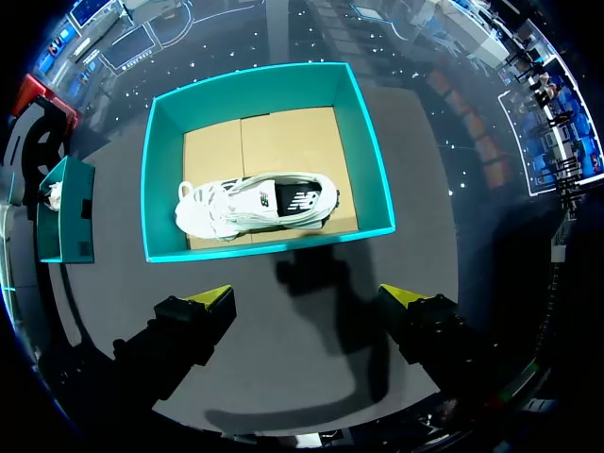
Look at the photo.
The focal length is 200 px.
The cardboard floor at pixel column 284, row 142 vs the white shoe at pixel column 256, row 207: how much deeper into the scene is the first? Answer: 11.9 centimetres.
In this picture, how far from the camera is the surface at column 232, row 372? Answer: 34.2 centimetres.
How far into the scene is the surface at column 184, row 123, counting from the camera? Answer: 34.3 centimetres.
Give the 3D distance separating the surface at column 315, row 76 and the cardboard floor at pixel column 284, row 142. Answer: 15.0 centimetres.
